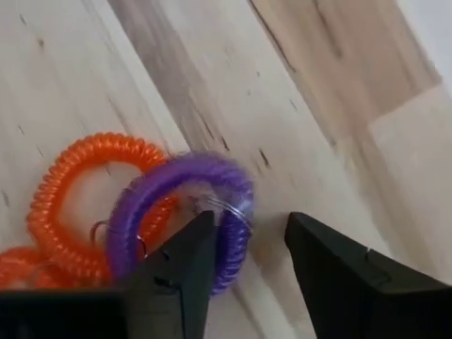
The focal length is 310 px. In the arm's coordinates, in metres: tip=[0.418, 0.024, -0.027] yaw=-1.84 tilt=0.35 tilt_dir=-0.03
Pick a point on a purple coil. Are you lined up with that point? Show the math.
Purple coil: at (197, 168)
Going straight down, the gripper lands at: (255, 222)
Error right in the picture ≈ -0.019 m
Error up in the picture ≈ 0.020 m
Picture right, in the arm's axes = (cos(yaw), sin(yaw)) = (cos(-1.84), sin(-1.84)) = (-0.266, -0.964)
Picture up, in the arm's axes = (-sin(yaw), cos(yaw)) = (0.964, -0.266)
Move = error right × picture right + error up × picture up = -0.019 × (-0.266, -0.964) + 0.020 × (0.964, -0.266) = (0.024, 0.013) m
Goal = tip + move = (0.418, 0.024) + (0.024, 0.013) = (0.442, 0.037) m
Length of the move = √(0.024² + 0.013²) = 0.027 m
Lined up (within 0.02 m)? 0.027 ≥ 0.02, so no
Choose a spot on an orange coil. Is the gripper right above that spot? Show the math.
Orange coil: at (19, 266)
Going straight down, the gripper lands at: (255, 222)
Error right in the picture ≈ -0.080 m
Error up in the picture ≈ -0.014 m
Picture right, in the arm's axes = (cos(yaw), sin(yaw)) = (cos(-1.84), sin(-1.84)) = (-0.266, -0.964)
Picture up, in the arm's axes = (-sin(yaw), cos(yaw)) = (0.964, -0.266)
Move = error right × picture right + error up × picture up = -0.080 × (-0.266, -0.964) + (-0.014) × (0.964, -0.266) = (0.008, 0.081) m
Goal = tip + move = (0.418, 0.024) + (0.008, 0.081) = (0.426, 0.105) m
Length of the move = √(0.008² + 0.081²) = 0.081 m
Lined up (within 0.02 m)? 0.081 ≥ 0.02, so no
